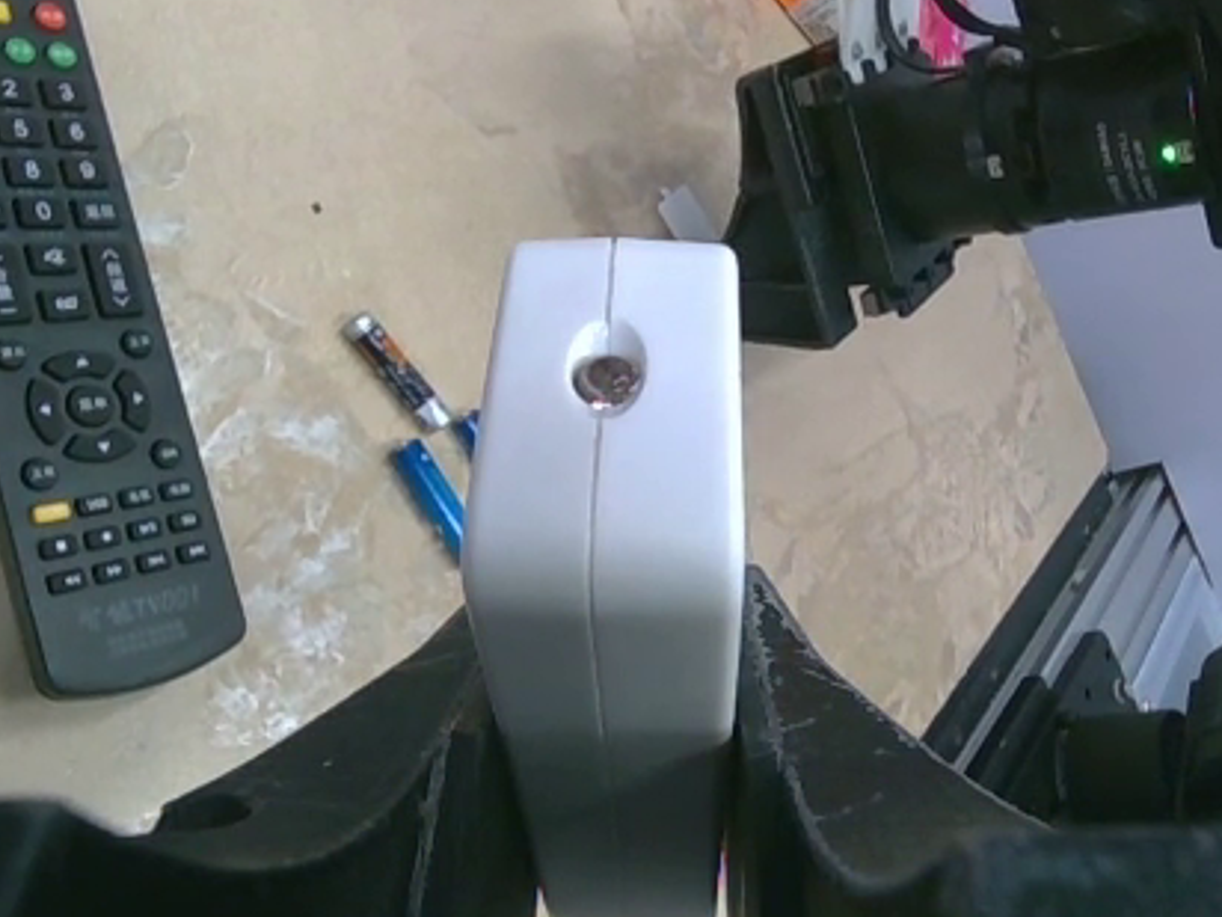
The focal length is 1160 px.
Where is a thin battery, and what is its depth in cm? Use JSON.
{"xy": [369, 336], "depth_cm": 34.9}
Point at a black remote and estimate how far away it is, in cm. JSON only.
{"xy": [111, 541], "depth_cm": 26.1}
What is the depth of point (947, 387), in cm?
62.8
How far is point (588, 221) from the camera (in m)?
0.45
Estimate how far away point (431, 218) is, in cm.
38.8
